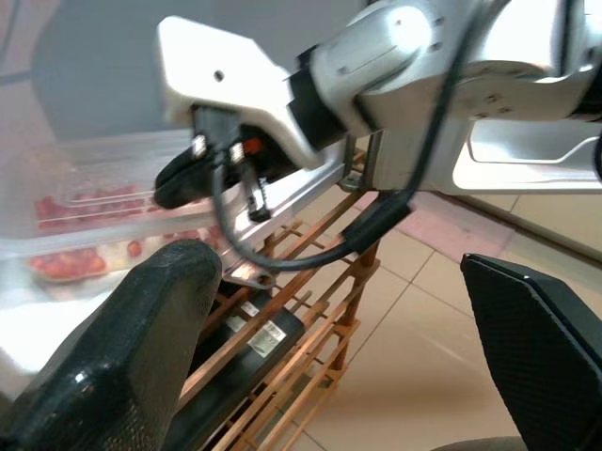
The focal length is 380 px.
closer to camera (the point at (325, 425) vs the point at (579, 163)) ... the point at (579, 163)
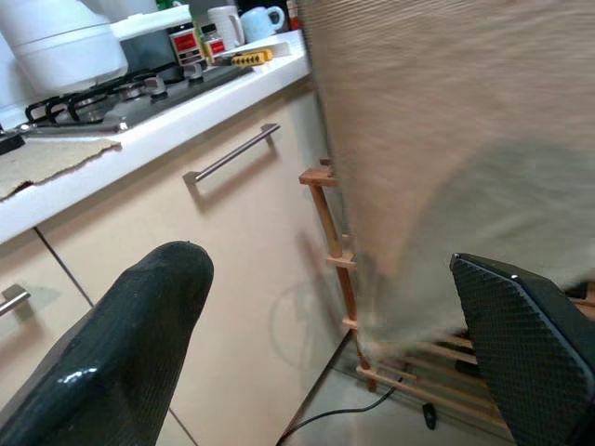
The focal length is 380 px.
closer to camera (the point at (22, 140) vs the white pot at pixel (60, 42)) ... the point at (22, 140)
